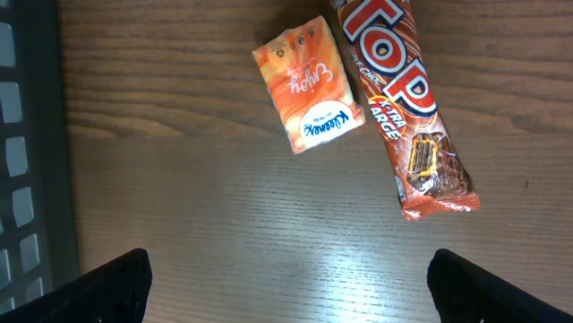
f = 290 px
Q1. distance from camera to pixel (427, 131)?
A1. Pixel (427, 131) sits about 186 millimeters away.

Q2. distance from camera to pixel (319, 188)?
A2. Pixel (319, 188) sits about 227 millimeters away.

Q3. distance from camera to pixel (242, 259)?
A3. Pixel (242, 259) sits about 247 millimeters away.

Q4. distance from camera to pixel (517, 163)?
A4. Pixel (517, 163) sits about 204 millimeters away.

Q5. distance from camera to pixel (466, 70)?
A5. Pixel (466, 70) sits about 197 millimeters away.

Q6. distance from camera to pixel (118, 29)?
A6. Pixel (118, 29) sits about 223 millimeters away.

